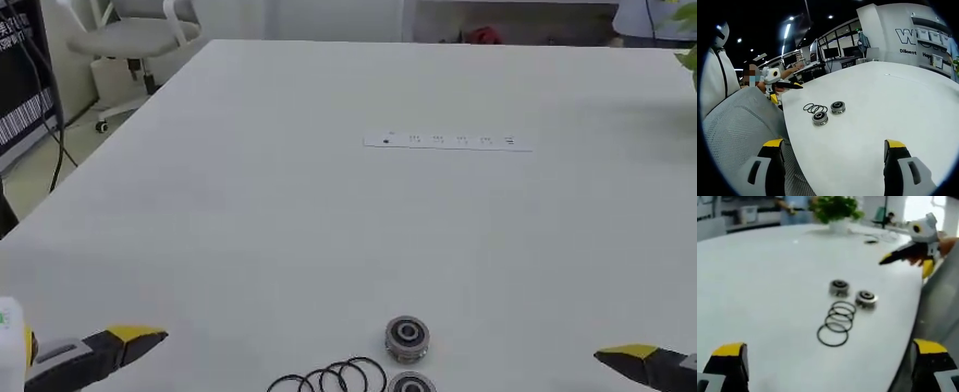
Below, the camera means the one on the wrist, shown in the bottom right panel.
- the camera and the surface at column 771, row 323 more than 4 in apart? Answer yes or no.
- Yes.
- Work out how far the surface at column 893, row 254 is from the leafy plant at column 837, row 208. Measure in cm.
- 63.9 cm.
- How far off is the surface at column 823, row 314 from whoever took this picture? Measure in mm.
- 242 mm.
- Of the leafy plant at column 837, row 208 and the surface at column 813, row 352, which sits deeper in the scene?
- The leafy plant at column 837, row 208.
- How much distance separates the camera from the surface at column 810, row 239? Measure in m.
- 0.715 m.
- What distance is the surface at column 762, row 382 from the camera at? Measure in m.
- 0.128 m.
